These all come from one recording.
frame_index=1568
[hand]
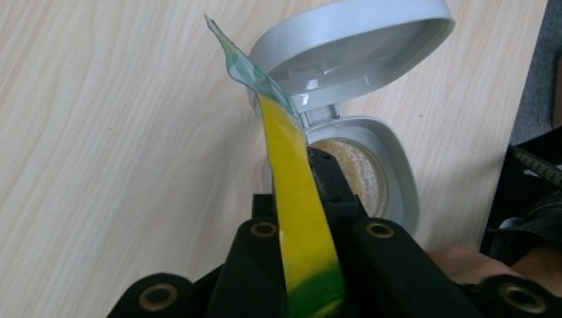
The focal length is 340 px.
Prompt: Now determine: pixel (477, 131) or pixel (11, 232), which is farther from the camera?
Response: pixel (477, 131)

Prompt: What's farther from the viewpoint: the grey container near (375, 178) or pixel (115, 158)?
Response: pixel (115, 158)

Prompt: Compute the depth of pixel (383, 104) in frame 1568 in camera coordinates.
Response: around 0.288 metres

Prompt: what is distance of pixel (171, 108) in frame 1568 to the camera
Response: around 0.266 metres

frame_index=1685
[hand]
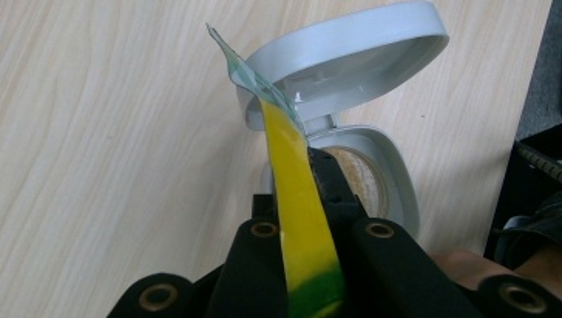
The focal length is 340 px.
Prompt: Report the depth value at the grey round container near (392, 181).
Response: around 0.183 metres

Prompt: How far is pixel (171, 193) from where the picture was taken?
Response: around 0.261 metres

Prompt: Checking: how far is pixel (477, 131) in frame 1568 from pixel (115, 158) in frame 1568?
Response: around 0.306 metres

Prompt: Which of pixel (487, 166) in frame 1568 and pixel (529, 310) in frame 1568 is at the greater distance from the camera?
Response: pixel (487, 166) in frame 1568

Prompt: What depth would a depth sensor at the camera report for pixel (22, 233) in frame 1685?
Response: around 0.249 metres

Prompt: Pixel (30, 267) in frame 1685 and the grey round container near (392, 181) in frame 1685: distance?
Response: around 0.268 metres

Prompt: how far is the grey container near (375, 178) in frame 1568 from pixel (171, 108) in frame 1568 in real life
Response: around 0.167 metres

